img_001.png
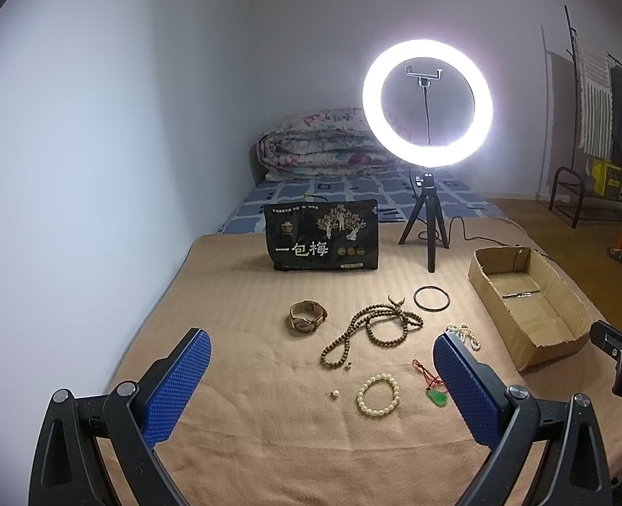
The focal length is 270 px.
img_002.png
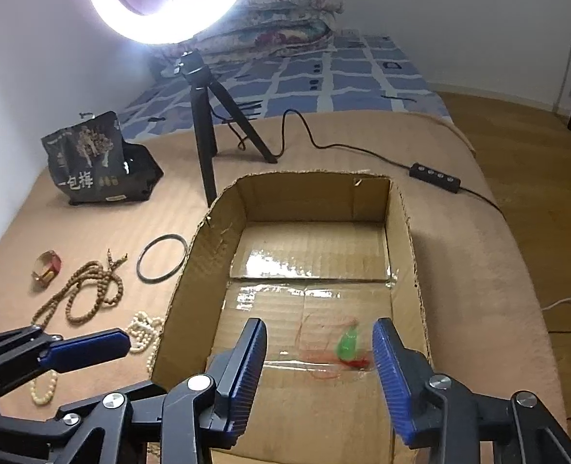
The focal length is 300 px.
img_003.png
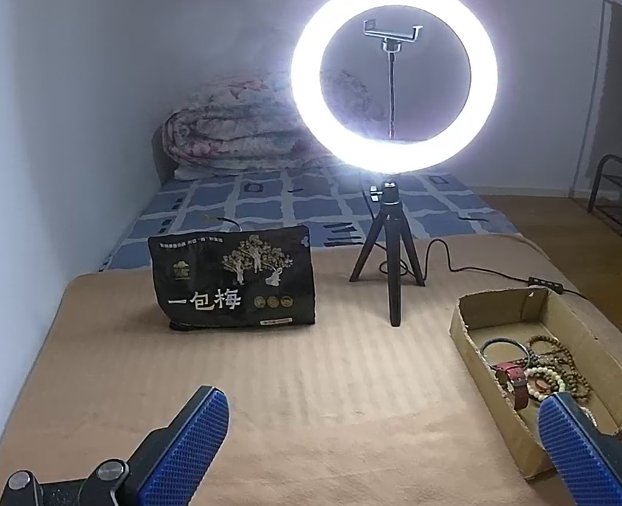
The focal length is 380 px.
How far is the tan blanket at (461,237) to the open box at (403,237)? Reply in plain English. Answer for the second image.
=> Best guess: 0.113 m.
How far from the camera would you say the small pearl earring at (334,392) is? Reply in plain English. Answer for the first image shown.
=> Looks like 0.323 m.
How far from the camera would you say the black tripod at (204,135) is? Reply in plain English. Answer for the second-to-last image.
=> Estimated at 0.362 m.
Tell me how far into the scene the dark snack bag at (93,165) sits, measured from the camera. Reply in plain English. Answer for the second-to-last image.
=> 0.407 m.
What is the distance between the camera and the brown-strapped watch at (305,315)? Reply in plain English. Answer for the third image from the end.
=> Somewhere near 0.463 m.
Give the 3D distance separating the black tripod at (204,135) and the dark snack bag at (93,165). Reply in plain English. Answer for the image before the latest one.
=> Just about 0.216 m.
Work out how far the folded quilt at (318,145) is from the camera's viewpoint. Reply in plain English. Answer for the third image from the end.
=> Somewhere near 1.213 m.
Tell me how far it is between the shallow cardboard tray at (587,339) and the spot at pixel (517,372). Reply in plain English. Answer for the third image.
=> The distance is about 0.146 m.
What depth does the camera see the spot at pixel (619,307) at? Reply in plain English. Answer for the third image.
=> The spot at pixel (619,307) sits about 0.992 m away.
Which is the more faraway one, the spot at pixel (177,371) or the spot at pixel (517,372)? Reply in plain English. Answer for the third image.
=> Looks like the spot at pixel (177,371).
